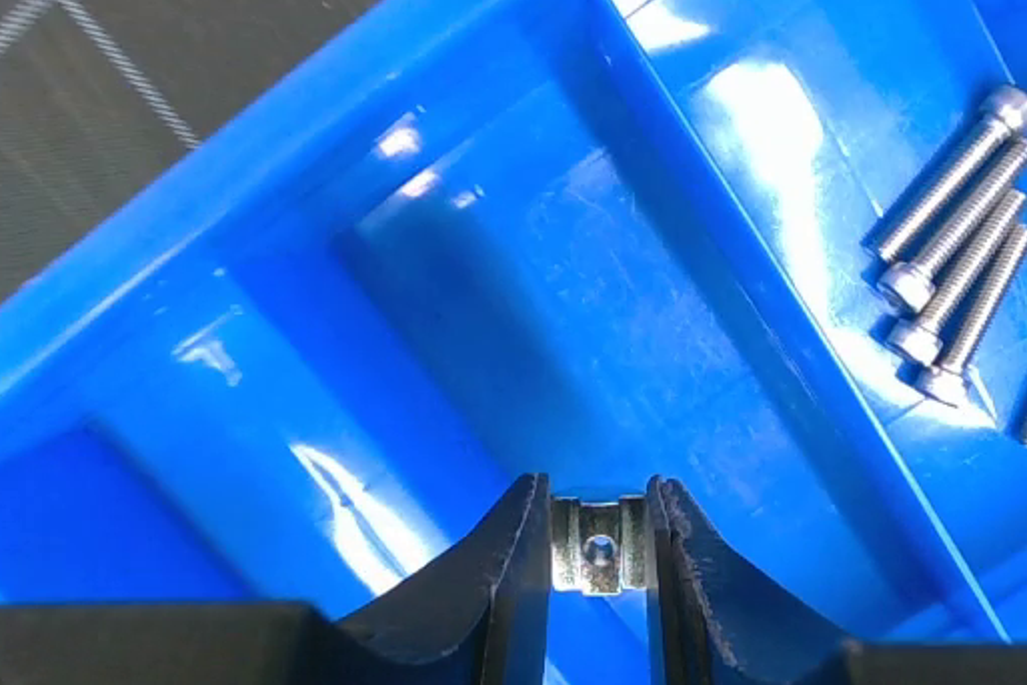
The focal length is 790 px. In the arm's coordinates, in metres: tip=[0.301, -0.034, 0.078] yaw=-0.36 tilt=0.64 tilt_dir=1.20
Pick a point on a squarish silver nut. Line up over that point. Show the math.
Squarish silver nut: pixel (601, 551)
Spot straight below the gripper: (599, 502)
Offset right in the image ~ 0.001 m
Offset up in the image ~ -0.007 m
Image right, in the arm's axes = (cos(yaw), sin(yaw)) = (cos(-0.36), sin(-0.36)) = (0.936, -0.352)
Image up, in the arm's axes = (-sin(yaw), cos(yaw)) = (0.352, 0.936)
Move = offset right * image right + offset up * image up = 0.001 * (0.936, -0.352) + (-0.007) * (0.352, 0.936) = (-0.002, -0.007) m
New position = tip + move = (0.301, -0.034) + (-0.002, -0.007) = (0.299, -0.041) m
Length of the move = sqrt((-0.002)**2 + (-0.007)**2) = 0.007 m
Lined up before moving (within 0.02 m)? 0.007 < 0.02, so yes
